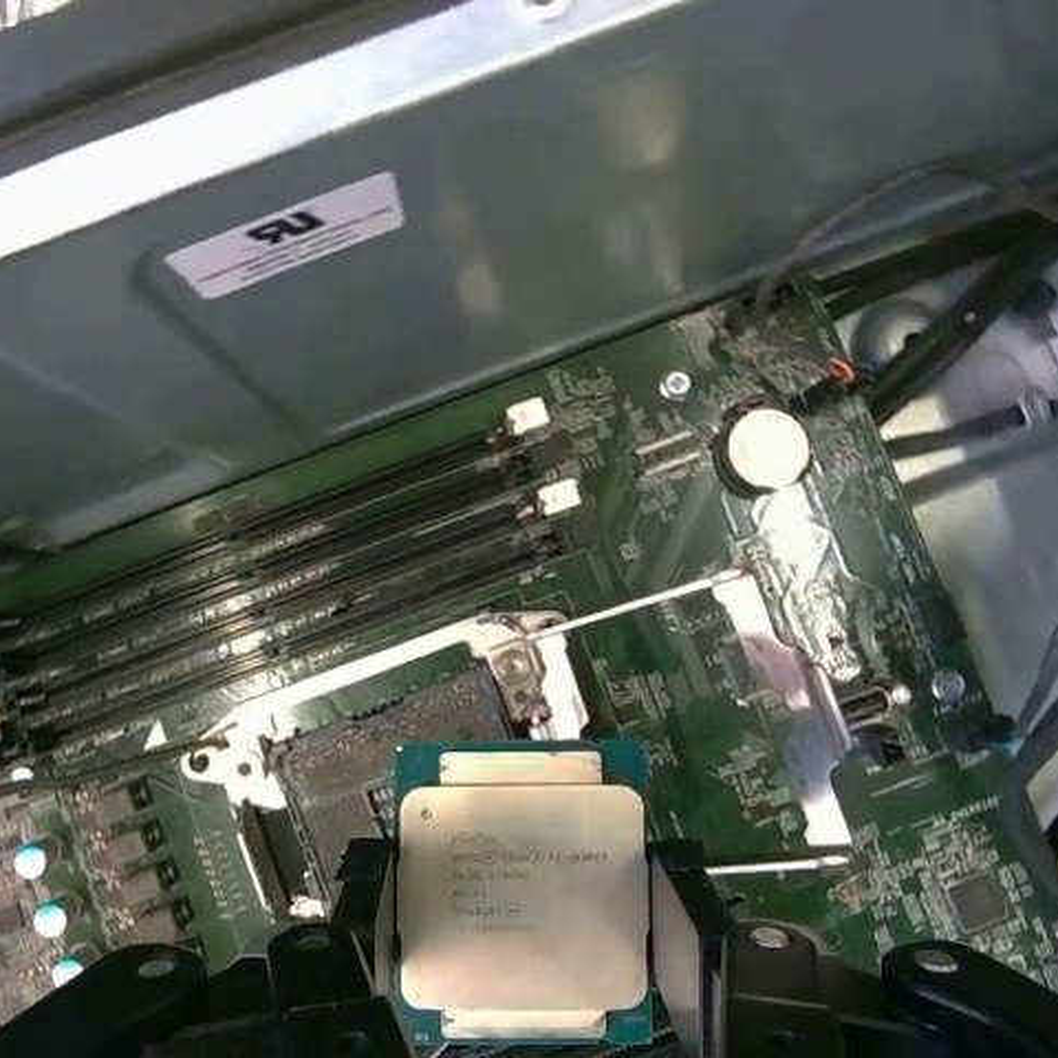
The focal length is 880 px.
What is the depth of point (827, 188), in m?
0.175
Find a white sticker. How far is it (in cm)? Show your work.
Location: (344, 219)
Edge pixels: (184, 278), (396, 197)
Size in the image = √((396 - 184)² + (278 - 197)²) = 227 px
True size ≈ 3.0 cm
Depth = focal length × true size / size in the image = 880 × 3.0 / 227 = 11.6 cm
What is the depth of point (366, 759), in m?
0.215
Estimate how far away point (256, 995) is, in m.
0.107
